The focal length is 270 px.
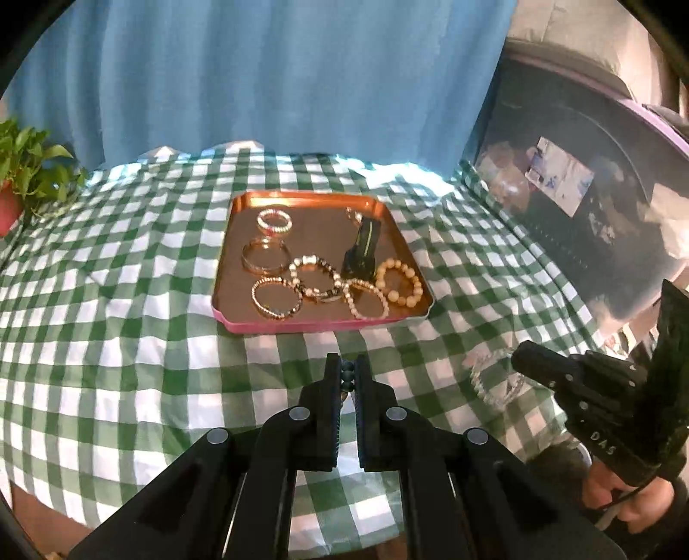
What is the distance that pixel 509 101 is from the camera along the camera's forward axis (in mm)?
425

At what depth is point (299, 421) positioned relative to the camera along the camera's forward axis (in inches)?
2.98

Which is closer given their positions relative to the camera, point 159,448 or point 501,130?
point 159,448

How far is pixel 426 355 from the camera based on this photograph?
0.891 feet

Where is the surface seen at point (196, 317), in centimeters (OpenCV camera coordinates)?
(-15.1, 2.7, 23.9)

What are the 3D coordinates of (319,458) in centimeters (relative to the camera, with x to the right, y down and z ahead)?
(-0.7, 4.9, 6.6)

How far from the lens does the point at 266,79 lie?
38.7 centimetres

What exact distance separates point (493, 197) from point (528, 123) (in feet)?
0.712

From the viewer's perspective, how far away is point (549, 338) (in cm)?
32.9

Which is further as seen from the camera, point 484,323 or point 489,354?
point 484,323

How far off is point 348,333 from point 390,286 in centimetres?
9.5

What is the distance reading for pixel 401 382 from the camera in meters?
0.246

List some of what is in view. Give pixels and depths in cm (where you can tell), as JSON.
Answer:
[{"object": "copper tray", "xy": [302, 328], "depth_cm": 25.7}, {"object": "dark-beaded bracelet", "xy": [347, 381]}, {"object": "dark cabinet", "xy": [556, 241], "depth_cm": 40.9}]

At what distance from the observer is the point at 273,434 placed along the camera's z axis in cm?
6.9

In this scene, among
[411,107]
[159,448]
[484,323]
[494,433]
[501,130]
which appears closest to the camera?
[159,448]

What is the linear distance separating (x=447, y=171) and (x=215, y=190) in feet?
1.699

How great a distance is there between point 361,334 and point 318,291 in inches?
2.69

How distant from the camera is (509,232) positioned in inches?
19.97
